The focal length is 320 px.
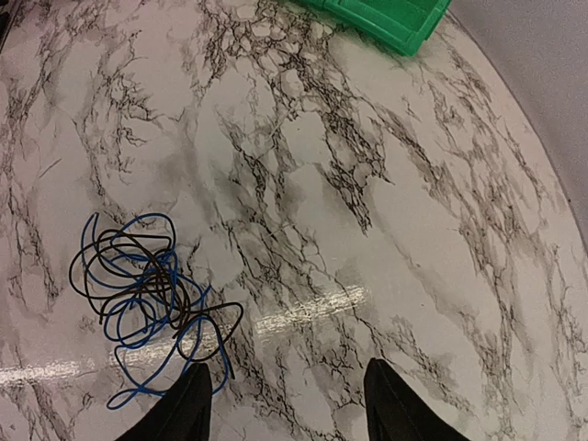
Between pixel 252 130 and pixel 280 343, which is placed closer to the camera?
pixel 280 343

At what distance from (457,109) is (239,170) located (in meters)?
0.266

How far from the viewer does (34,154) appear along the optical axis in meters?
0.239

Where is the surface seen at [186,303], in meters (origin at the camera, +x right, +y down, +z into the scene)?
(-0.073, 0.063, 0.219)

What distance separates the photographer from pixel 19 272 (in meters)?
0.204

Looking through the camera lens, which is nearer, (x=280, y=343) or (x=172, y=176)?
(x=280, y=343)

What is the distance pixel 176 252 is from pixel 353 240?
0.458 ft

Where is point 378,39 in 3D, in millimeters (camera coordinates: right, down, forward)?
(112, -215, 330)

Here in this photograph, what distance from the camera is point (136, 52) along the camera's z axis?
292mm

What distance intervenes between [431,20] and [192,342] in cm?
38.9

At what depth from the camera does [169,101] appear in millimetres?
275

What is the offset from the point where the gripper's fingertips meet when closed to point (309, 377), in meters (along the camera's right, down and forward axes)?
(0.016, 0.065, 0.120)

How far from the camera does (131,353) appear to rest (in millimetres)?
202

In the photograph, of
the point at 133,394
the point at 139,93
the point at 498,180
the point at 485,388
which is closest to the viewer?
the point at 133,394

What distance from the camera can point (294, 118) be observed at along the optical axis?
28.4cm

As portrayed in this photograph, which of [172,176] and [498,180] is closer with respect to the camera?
[172,176]

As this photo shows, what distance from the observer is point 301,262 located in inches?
9.51

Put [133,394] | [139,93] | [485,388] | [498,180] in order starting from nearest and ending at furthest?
[133,394] < [485,388] < [139,93] < [498,180]

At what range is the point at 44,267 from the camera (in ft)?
0.688

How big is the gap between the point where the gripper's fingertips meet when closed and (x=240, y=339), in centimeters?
13.3

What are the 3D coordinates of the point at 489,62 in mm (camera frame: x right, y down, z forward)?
(309, -236, 374)

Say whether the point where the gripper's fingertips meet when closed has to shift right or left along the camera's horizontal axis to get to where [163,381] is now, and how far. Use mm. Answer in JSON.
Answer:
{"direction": "left", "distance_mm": 91}

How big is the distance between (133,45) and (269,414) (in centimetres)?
38.9

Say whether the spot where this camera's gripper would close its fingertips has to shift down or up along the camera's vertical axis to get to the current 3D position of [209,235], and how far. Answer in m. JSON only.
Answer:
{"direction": "up", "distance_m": 0.038}

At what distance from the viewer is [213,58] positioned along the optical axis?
29.9 centimetres

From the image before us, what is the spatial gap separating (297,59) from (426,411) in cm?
33.2

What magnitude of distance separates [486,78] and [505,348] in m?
0.353
